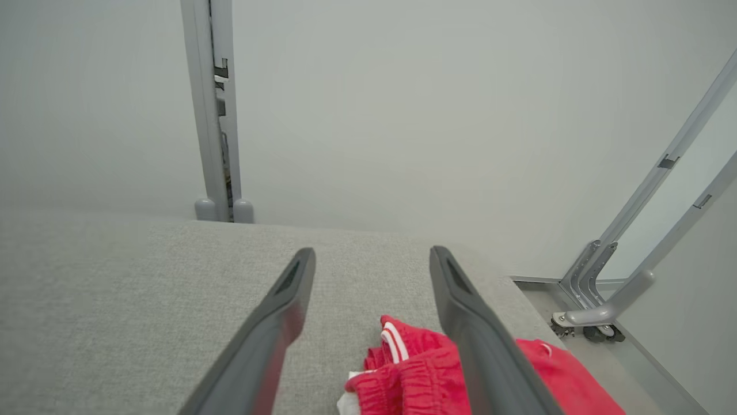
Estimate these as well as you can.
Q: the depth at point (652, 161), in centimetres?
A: approximately 62.9 centimetres
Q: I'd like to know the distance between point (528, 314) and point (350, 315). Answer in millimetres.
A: approximately 190 millimetres
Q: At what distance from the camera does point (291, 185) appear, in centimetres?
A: approximately 56.3 centimetres
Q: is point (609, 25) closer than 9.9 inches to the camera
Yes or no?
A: no
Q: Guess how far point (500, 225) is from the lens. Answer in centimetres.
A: approximately 68.3 centimetres
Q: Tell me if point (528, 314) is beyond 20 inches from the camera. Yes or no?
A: no
